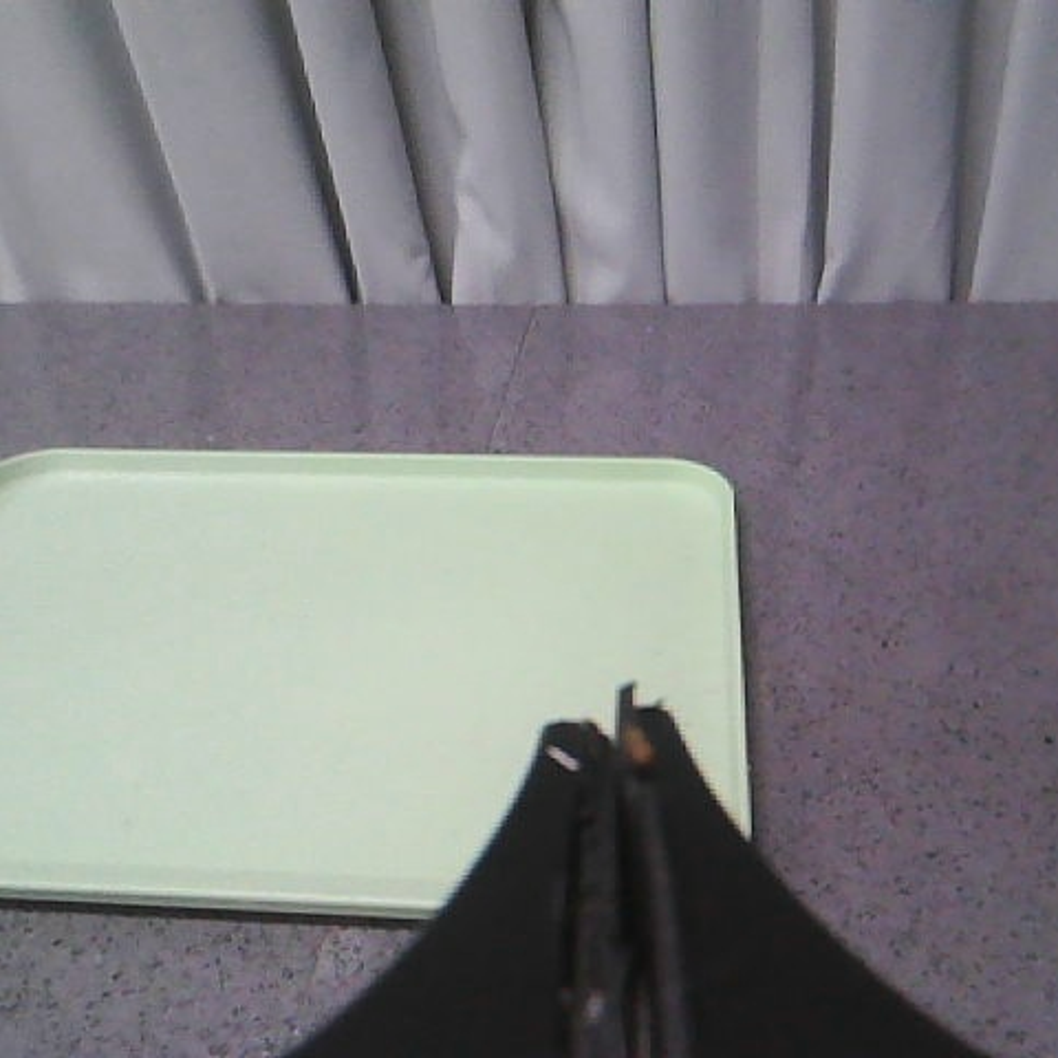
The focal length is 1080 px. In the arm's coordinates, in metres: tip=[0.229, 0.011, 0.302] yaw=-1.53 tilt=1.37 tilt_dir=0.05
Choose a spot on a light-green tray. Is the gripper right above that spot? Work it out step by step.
Light-green tray: pixel (197, 677)
Spot straight below the gripper: below the image
Error right in the image: about -0.169 m
Error up in the image: about 0.240 m
Image right, in the arm's axes = (cos(yaw), sin(yaw)) = (cos(-1.53), sin(-1.53)) = (0.041, -0.999)
Image up, in the arm's axes = (-sin(yaw), cos(yaw)) = (0.999, 0.041)
Move = error right * image right + error up * image up = -0.169 * (0.041, -0.999) + 0.240 * (0.999, 0.041) = (0.233, 0.179) m
Goal = tip + move = (0.229, 0.011) + (0.233, 0.179) = (0.462, 0.190) m
Length of the move = sqrt(0.233^2 + 0.179^2) = 0.294 m
Lined up (within 0.02 m)? 0.294 >= 0.02, so no
